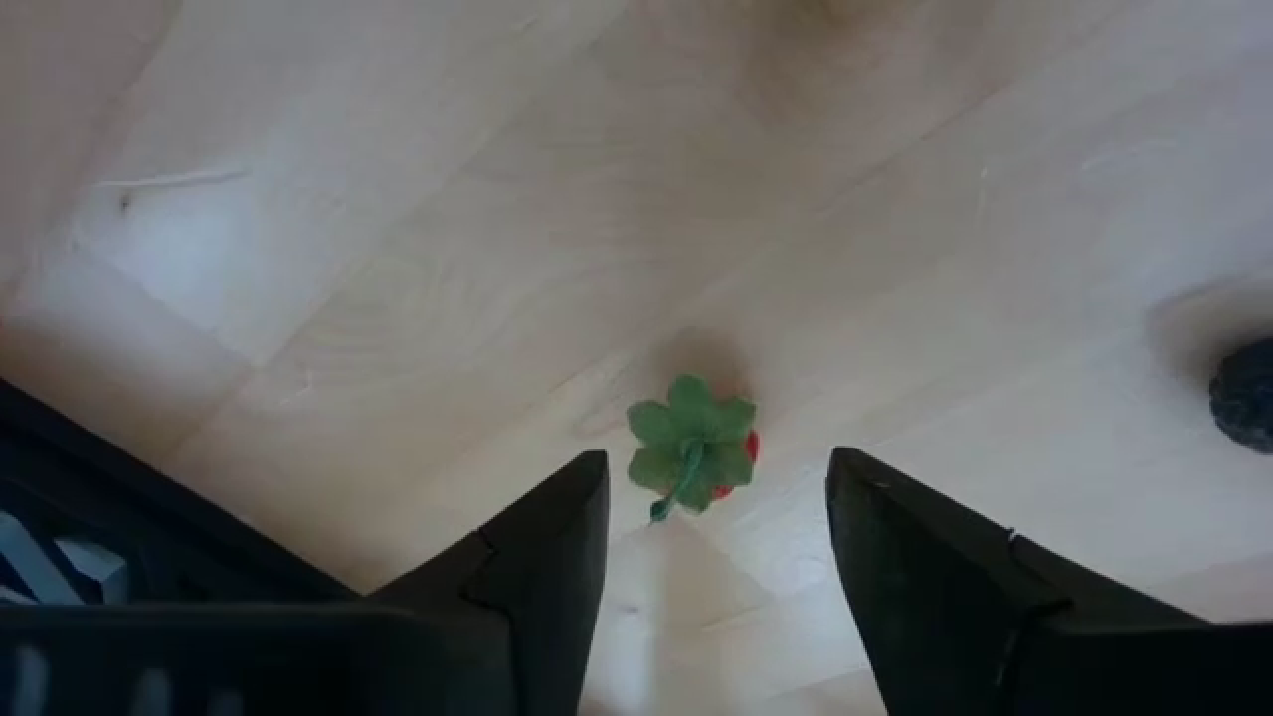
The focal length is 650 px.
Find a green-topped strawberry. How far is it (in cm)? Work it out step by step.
Location: (701, 444)
Edges: (668, 396), (722, 498)
Size in pixels = sqrt((722 - 668)^2 + (498 - 396)^2) = 115 px
Real size ≈ 2.4 cm
Distance = focal length * real size / size in pixels = 650 * 2.4 / 115 = 13.6 cm
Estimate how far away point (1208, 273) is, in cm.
11.5
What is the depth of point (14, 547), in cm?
15.6
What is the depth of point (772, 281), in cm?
12.6
